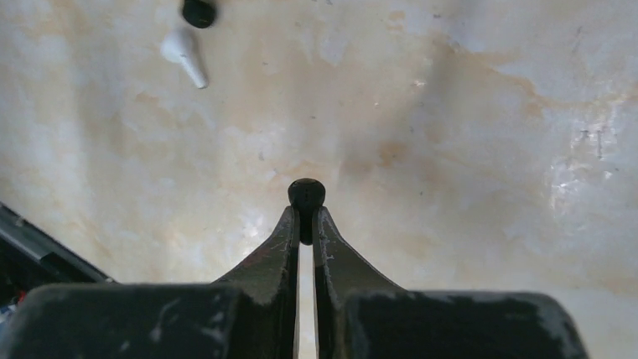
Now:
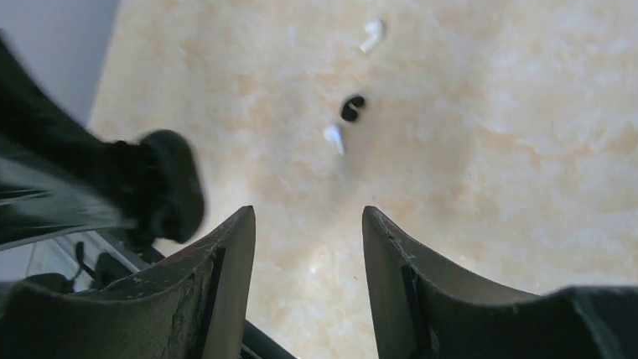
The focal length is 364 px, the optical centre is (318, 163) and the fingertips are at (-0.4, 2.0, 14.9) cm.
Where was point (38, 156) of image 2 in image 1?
out of view
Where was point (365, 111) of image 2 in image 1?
[227, 2]
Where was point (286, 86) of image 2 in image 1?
out of view
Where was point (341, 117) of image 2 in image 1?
[184, 17]
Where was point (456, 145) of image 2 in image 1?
[391, 71]
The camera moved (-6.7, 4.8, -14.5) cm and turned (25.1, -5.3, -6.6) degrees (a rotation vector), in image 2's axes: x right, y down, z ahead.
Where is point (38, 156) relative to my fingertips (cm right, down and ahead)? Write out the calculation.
Same point in image 1: out of view, so can't triangulate
Depth ≈ 17.1 cm
Right of the camera ≈ -13.4 cm
Down from the camera ≈ -0.3 cm
From the fingertips = (right, down, depth) − fingertips = (-13.4, -0.3, 17.1) − (-0.4, 2.0, 14.9) = (-13.0, -2.3, 2.2) cm
Between the fingers? no
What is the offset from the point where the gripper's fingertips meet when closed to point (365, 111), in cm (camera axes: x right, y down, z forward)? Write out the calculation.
Same point in image 1: (227, 2)
Lens distortion: small
With the camera's turn undone = (227, 2) rotated by (-25.1, 5.3, 6.6) degrees = (277, 165)
Disparity in x = 277 − 365 = -88 px
Pixels from centre = 277 − 318 = -41 px
Depth = (focal length × move right − pixels from centre × move ahead) / disparity = (364 × (-6.7) − (-41) × (-14.5)) / (-88) = (-2438.8 − 594.5) / (-88) = -3033.3 / (-88) = 34.5 cm
Right of the camera = (x − centre x) × depth / focal length = (365 − 318) × 34.5 / 364 = 4.5 cm
Down from the camera = (y − centre y) × depth / focal length = (111 − 163) × 34.5 / 364 = -4.9 cm
From the fingertips = (right, down, depth) − fingertips = (4.5, -4.9, 34.5) − (-0.4, 2.0, 14.9) = (4.9, -6.9, 19.6) cm
Between the fingers? no
